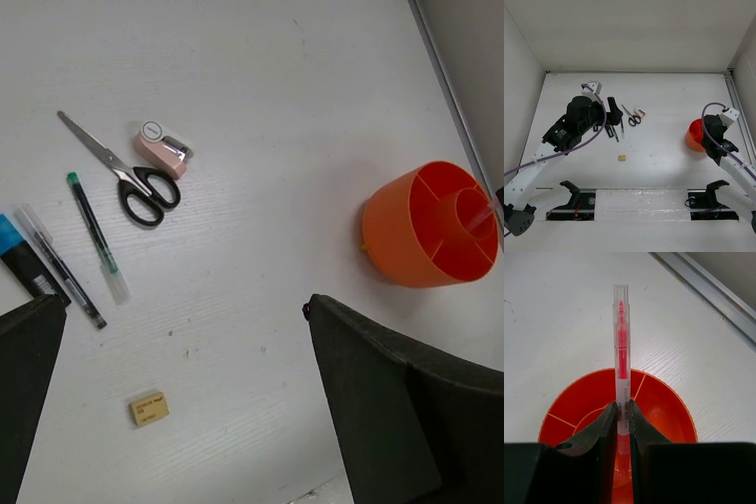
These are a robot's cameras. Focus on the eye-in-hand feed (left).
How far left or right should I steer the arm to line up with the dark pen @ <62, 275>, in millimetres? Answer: For the dark pen @ <62, 275>: 126 millimetres left.
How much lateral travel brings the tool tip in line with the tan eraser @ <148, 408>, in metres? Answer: About 0.044 metres left.
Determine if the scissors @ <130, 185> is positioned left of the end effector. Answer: Yes.
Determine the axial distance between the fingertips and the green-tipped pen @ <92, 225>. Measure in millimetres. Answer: The green-tipped pen @ <92, 225>: 203 millimetres.
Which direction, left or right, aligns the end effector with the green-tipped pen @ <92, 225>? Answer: Looks like left.
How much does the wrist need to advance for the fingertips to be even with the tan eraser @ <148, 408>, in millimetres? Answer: 52 millimetres along the approach axis.
